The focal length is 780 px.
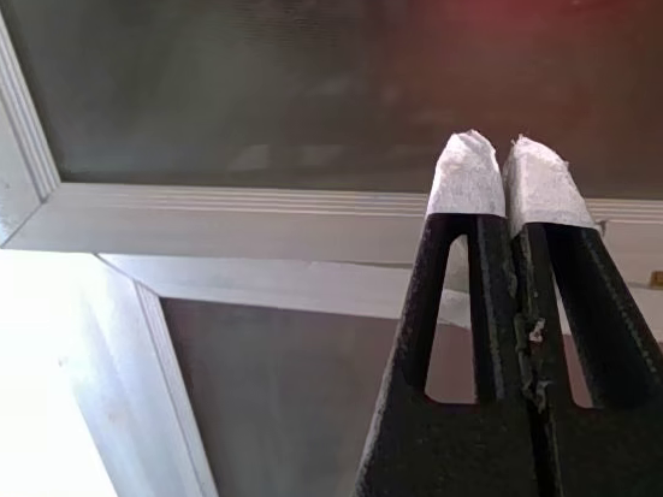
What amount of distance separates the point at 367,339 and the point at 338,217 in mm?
76

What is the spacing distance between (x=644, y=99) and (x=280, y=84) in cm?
13.4

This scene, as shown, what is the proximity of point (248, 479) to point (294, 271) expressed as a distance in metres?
0.195

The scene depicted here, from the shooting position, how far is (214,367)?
412mm

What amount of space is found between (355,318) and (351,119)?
0.107 metres

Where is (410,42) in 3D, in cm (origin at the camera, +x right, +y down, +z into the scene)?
(2.8, -7.3, 26.7)

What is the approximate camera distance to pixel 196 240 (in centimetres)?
34.4

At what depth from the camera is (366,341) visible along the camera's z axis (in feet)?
1.230

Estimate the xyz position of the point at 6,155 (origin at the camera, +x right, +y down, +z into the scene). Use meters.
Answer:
(-0.133, -0.039, 0.335)

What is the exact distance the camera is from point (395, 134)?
11.65 inches

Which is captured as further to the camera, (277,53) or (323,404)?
(323,404)

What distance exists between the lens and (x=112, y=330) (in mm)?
405

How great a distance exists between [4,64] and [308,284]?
14.9 centimetres

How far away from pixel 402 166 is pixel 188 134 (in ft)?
0.286

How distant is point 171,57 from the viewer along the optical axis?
293 mm

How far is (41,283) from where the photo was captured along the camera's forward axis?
39.6 centimetres

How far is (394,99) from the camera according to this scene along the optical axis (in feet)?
0.933

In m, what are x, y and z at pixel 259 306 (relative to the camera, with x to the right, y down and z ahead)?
(-0.033, 0.026, 0.373)

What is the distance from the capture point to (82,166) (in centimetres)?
34.0
